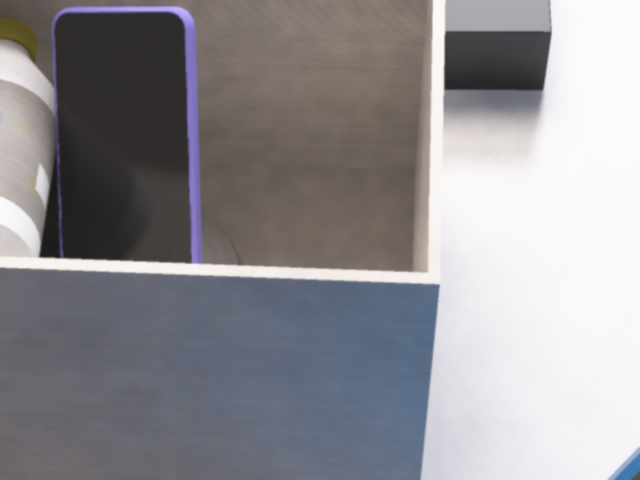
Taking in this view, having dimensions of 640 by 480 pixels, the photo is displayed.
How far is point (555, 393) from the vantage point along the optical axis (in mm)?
1295

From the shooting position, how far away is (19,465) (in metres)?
1.228

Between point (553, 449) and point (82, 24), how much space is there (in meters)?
0.311

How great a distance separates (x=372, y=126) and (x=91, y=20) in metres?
0.198

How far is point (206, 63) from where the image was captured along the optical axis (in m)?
1.284

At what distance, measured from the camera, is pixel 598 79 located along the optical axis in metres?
1.393

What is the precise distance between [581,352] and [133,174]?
26.1 centimetres

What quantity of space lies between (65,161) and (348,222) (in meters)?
0.197

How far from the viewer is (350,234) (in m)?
1.338

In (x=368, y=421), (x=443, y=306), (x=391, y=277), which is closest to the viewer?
(x=391, y=277)

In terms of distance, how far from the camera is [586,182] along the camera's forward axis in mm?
1359

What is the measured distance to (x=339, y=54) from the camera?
1.273 m

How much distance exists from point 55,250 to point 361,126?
17.6 cm

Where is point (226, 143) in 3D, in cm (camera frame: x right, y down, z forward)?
(-4.8, -4.9, 134.4)

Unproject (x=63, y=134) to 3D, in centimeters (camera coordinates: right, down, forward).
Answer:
(-11.6, -4.8, 119.4)

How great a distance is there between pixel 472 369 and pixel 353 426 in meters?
0.135

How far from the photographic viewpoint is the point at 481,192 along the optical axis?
4.446 ft

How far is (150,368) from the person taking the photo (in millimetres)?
1142

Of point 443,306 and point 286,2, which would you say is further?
point 443,306

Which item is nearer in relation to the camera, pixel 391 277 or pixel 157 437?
pixel 391 277

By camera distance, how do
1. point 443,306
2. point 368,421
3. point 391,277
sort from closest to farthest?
1. point 391,277
2. point 368,421
3. point 443,306

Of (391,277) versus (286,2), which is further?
(286,2)

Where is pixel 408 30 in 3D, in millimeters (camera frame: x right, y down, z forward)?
(42, -100, 1255)
